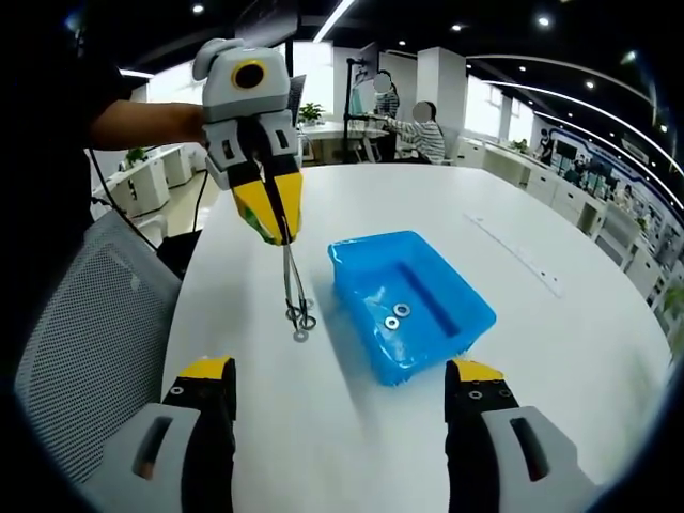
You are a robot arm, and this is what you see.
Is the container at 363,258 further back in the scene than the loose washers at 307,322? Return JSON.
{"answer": true}
